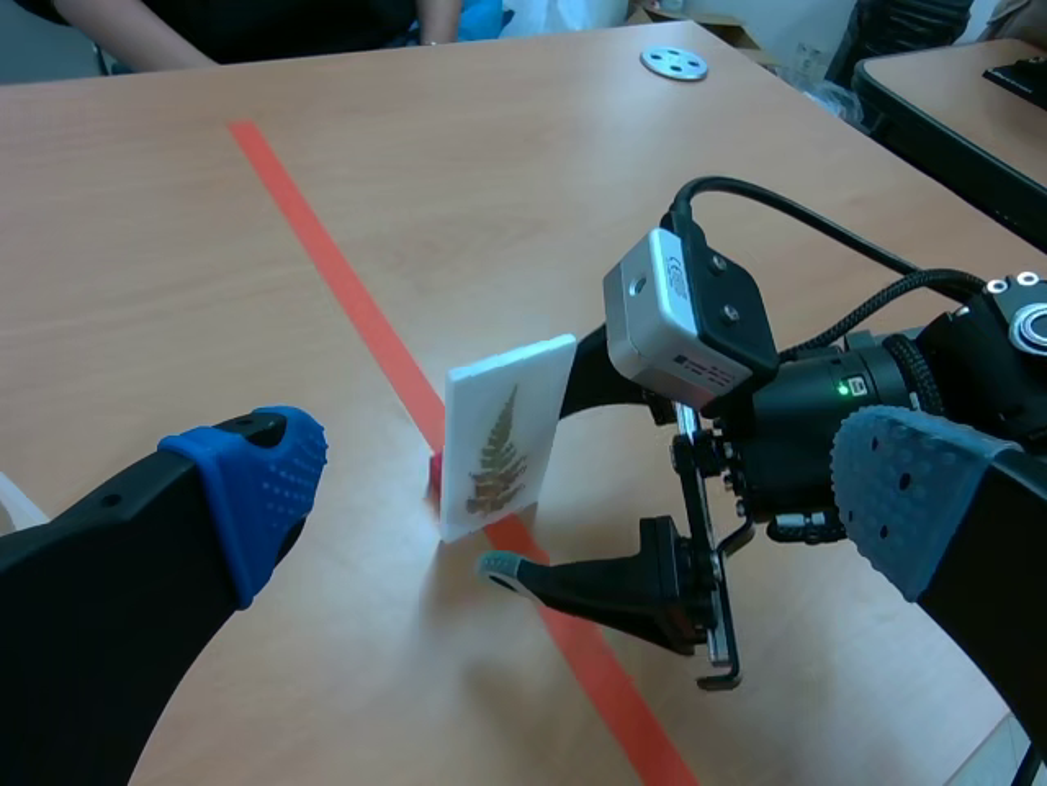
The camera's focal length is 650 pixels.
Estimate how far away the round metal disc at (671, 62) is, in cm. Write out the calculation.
Physical size ≈ 6.5 cm
Endpoints: (642, 55), (706, 71)
Apparent size = √((706 − 642)² + (71 − 55)²) = 66 px
Depth = focal length × physical size ÷ apparent size = 650 × 6.5 ÷ 66 = 64.0 cm
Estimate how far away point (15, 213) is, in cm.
38.3
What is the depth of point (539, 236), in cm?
44.7
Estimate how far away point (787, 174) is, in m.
0.548
